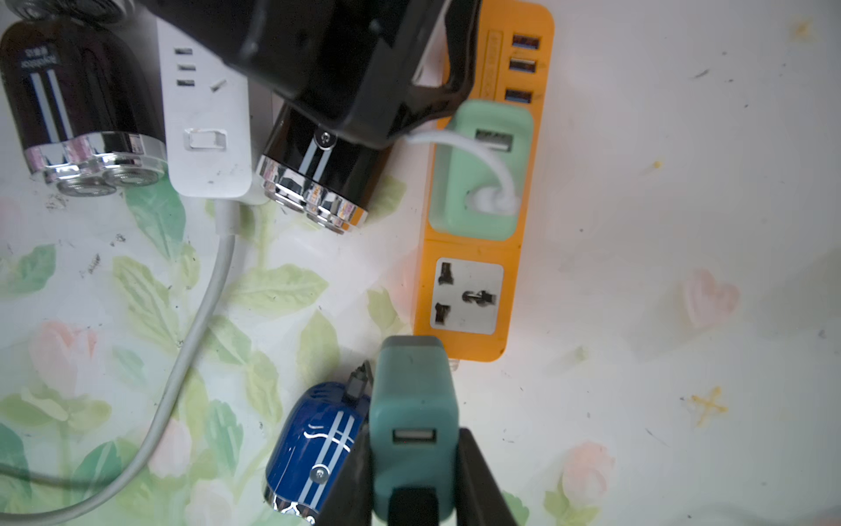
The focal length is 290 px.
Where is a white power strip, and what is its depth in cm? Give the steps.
Position in the image: (204, 115)
Edge pixels: (164, 119), (249, 105)
Apparent size = √((249 − 164)² + (119 − 105)²) = 86 px
True size ≈ 4.1 cm
Depth = focal length × true size ÷ apparent size = 290 × 4.1 ÷ 86 = 13.8 cm
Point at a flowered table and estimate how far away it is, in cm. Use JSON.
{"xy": [682, 183], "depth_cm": 17.7}
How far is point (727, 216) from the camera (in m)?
0.181
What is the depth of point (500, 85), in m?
0.138
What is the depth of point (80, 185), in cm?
14.3
